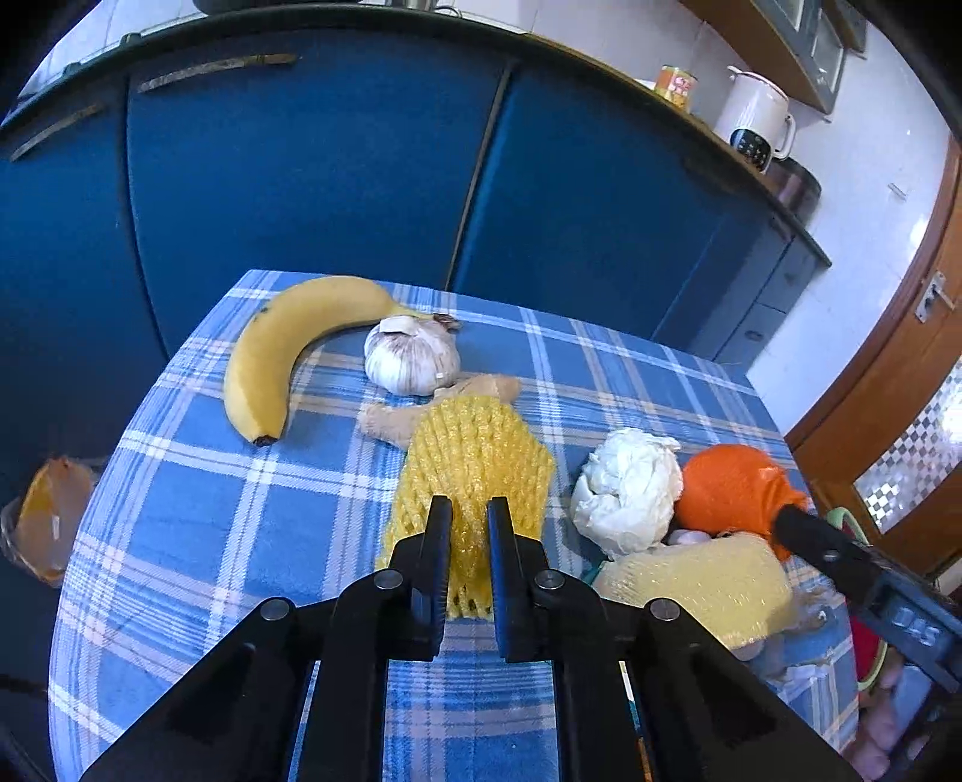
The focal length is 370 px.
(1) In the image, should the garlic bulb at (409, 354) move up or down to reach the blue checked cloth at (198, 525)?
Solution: Down.
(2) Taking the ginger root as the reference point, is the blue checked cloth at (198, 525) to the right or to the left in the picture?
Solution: Left.
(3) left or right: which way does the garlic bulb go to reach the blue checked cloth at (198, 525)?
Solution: Left.
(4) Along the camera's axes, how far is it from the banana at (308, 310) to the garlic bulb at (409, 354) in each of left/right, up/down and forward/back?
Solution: Right by 65 millimetres, down by 30 millimetres and back by 9 millimetres.
